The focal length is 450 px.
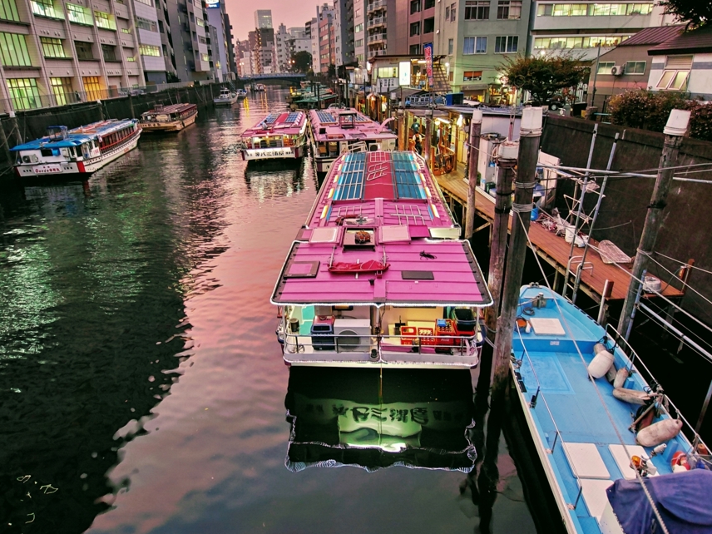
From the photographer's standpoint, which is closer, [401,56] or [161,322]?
[161,322]

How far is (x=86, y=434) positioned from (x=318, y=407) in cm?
731

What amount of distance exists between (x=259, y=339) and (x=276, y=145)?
114ft

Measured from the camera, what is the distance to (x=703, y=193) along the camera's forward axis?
16793 mm

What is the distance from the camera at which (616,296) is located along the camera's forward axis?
16.0 metres

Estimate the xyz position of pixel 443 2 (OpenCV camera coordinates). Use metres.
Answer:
(12.34, -37.63, 63.77)

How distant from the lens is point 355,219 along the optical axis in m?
19.0

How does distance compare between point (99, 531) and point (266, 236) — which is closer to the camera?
point (99, 531)

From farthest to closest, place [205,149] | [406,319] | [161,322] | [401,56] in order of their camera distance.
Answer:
[401,56]
[205,149]
[161,322]
[406,319]

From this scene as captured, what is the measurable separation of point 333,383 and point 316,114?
54077 millimetres

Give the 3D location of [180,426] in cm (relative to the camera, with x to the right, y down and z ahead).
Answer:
(-564, 509, 1401)

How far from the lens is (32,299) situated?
2123 centimetres

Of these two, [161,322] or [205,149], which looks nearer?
[161,322]

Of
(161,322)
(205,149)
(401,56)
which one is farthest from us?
(401,56)

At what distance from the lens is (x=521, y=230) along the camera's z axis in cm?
1168

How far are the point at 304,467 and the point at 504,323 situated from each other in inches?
275

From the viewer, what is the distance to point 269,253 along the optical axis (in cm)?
2680

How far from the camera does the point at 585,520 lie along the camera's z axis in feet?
31.5

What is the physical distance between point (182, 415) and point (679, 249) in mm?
19019

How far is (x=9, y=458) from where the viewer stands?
12528 millimetres

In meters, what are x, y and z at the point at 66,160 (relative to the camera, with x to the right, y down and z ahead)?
(-28.83, -10.66, 42.81)

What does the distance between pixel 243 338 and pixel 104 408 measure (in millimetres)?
5688

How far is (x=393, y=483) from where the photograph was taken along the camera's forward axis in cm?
1209
